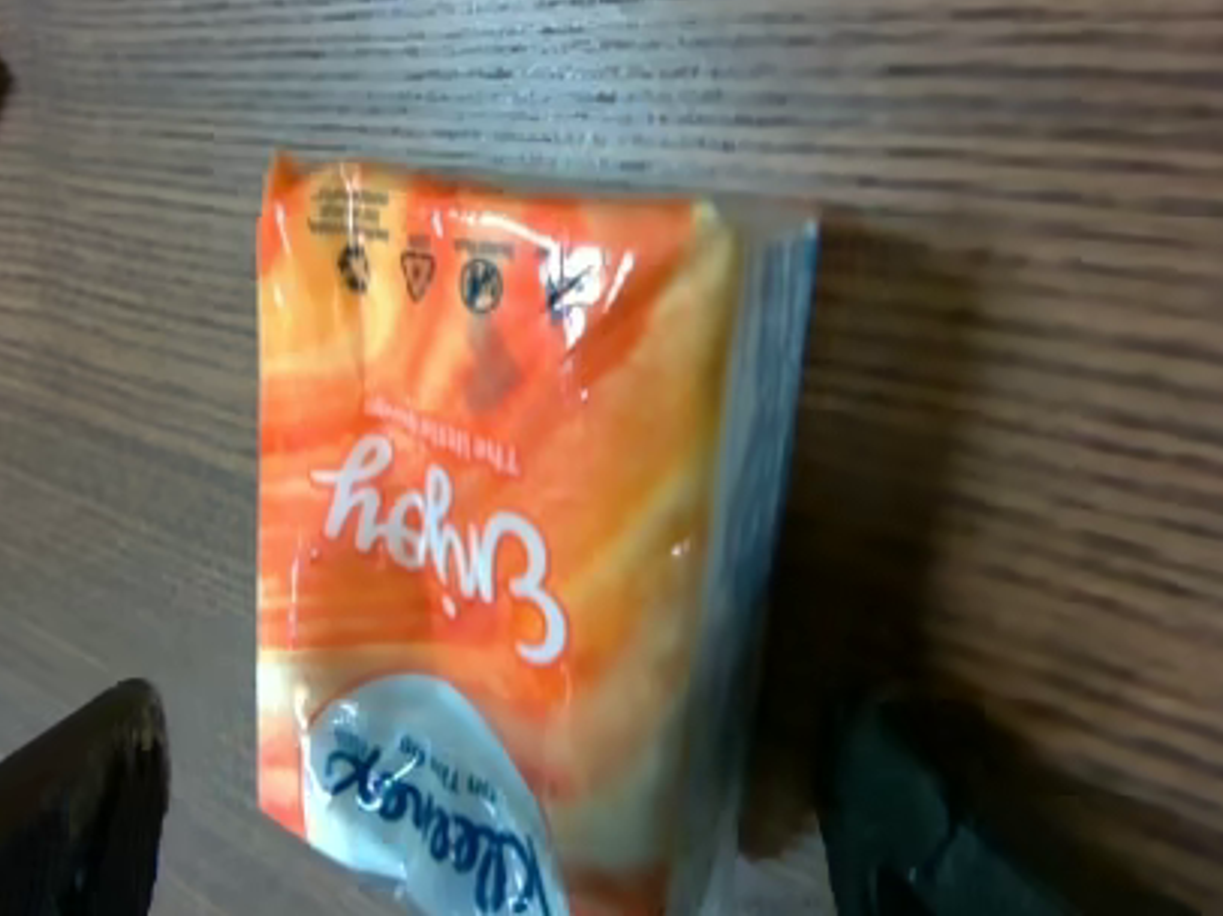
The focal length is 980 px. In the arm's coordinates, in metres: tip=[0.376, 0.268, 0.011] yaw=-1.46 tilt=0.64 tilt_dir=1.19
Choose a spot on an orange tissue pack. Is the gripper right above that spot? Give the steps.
Orange tissue pack: at (489, 540)
Spot straight below the gripper: (491, 729)
Gap right in the picture ≈ 0.009 m
Gap up in the picture ≈ 0.025 m
Picture right, in the arm's axes = (cos(yaw), sin(yaw)) = (cos(-1.46), sin(-1.46)) = (0.111, -0.994)
Picture up, in the arm's axes = (-sin(yaw), cos(yaw)) = (0.994, 0.111)
Move = gap right · picture right + gap up · picture up = 0.009 · (0.111, -0.994) + 0.025 · (0.994, 0.111) = (0.026, -0.006) m
Target = tip + move = (0.376, 0.268) + (0.026, -0.006) = (0.402, 0.262) m
Distance to move = √(0.026² + (-0.006)²) = 0.027 m
Lined up (within 0.02 m)? 0.027 ≥ 0.02, so no
